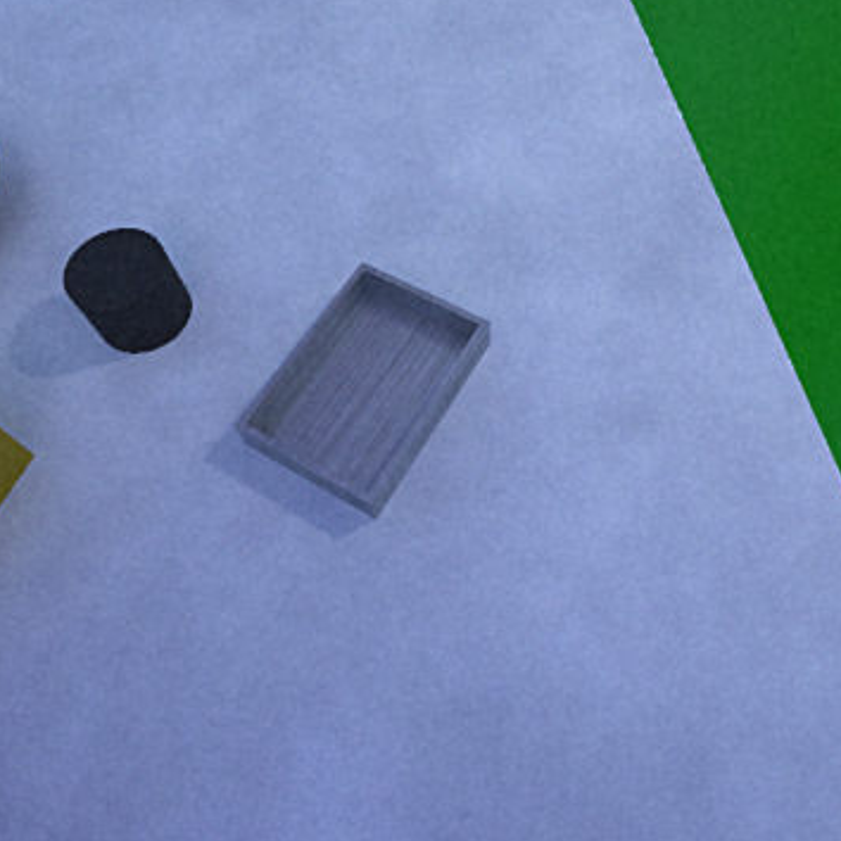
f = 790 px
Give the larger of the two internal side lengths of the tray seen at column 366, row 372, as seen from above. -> approx. 3 inches
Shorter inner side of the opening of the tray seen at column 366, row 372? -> approx. 2 inches
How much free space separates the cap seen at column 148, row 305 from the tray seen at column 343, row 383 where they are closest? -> approx. 2 inches
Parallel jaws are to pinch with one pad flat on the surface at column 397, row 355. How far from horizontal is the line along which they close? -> approx. 90°
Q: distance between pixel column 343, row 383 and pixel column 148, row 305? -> approx. 3 inches
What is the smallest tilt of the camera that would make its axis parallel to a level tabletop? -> approx. 64°
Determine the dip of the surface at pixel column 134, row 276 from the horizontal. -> approx. 0°
